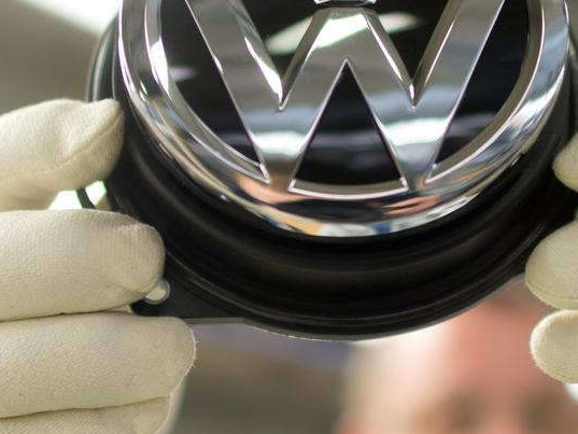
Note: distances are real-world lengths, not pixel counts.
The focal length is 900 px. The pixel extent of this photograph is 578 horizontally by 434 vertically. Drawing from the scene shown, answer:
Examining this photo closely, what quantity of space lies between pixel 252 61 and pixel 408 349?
1.57m

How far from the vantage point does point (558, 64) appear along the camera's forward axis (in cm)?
49

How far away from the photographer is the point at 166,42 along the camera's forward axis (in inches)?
19.2

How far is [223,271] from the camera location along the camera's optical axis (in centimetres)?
53

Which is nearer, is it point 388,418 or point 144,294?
point 144,294

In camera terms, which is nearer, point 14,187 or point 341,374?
point 14,187

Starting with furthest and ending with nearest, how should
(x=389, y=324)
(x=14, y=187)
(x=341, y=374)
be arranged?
1. (x=341, y=374)
2. (x=14, y=187)
3. (x=389, y=324)

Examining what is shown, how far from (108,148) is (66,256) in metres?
0.07

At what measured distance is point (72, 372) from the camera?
0.56 metres

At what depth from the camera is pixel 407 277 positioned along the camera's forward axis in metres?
0.52

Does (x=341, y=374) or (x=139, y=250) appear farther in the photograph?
(x=341, y=374)

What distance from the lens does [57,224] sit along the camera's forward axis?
0.55 m

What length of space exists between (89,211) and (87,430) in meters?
0.14

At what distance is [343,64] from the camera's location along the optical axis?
47cm

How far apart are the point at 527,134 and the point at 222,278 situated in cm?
19

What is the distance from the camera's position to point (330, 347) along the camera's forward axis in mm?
2923

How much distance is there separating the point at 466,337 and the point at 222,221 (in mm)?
1472

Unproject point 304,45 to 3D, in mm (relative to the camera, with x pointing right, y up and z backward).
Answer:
(8, 91, -478)

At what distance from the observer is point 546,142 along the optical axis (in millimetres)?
538

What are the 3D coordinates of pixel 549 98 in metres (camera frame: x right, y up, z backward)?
(0.14, 0.06, -0.48)

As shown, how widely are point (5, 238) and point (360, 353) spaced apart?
1906 millimetres

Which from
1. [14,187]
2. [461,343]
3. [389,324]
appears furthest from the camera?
[461,343]

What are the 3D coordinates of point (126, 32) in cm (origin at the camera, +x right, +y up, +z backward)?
(-9, 10, -50)
